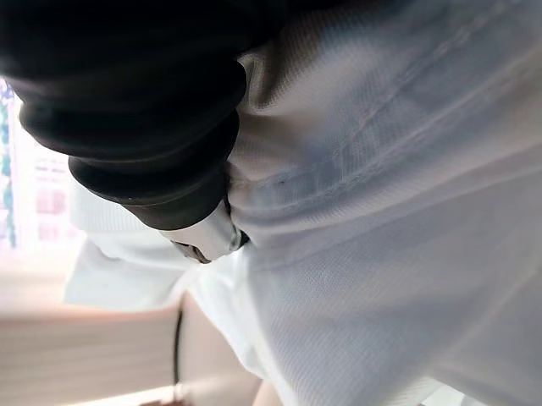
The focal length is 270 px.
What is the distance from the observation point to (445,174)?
8.5 cm

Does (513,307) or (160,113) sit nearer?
(160,113)

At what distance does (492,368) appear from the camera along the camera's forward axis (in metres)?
0.100

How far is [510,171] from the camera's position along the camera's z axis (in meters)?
0.091

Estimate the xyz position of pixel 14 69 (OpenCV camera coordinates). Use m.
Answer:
(-0.049, -0.030, 0.054)

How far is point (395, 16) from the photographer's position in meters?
0.072

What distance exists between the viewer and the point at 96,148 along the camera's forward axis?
67 mm

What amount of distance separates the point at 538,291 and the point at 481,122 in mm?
68

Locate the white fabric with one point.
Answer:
[381, 211]

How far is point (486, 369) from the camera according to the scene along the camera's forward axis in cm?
10.0

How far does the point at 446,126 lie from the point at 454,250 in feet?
0.140

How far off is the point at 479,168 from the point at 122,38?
0.355 feet

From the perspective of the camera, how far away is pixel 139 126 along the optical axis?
0.066m

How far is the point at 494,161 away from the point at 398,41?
0.052 metres

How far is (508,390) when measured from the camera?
0.099 metres

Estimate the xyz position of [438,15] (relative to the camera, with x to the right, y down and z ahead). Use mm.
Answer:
(49, -55, 72)

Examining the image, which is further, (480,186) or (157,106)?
(480,186)
